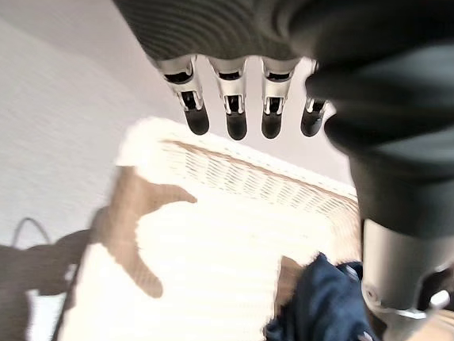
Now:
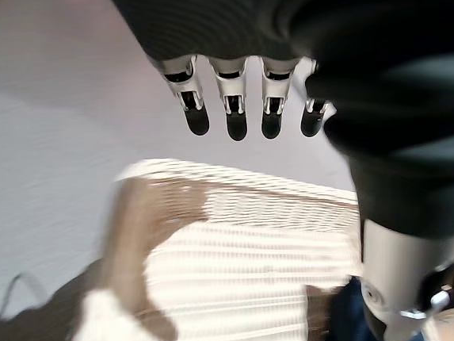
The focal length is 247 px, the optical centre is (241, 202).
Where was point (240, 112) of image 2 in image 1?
on the gripper
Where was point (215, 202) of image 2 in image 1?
[213, 173]
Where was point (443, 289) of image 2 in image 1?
on the gripper
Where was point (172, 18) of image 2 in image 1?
on the gripper
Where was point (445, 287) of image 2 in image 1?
on the gripper
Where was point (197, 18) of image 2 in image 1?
on the gripper
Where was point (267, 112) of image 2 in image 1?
on the gripper
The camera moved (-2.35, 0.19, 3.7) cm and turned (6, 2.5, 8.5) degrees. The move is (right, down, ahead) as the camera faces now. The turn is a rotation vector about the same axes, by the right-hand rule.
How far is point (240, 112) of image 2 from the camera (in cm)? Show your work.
Match in image 1: it moves with the camera, so can't triangulate
Depth by eye ~ 16.4 cm
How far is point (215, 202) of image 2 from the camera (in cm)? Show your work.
Match in image 1: (213, 173)
Lens distortion: small
With the camera's turn undone = (213, 173) rotated by (-6, -2.5, -8.5) degrees = (200, 204)
Shift in x = 200 - 215 = -15 px
Pixels from centre = 200 - 241 = -41 px
Depth = (focal length * move right - pixels from centre * move ahead) / shift = (247 * (-2.35) - (-41) * 3.7) / (-15) = (-580.45 - (-151.7)) / (-15) = -428.75 / (-15) = 28.6 cm
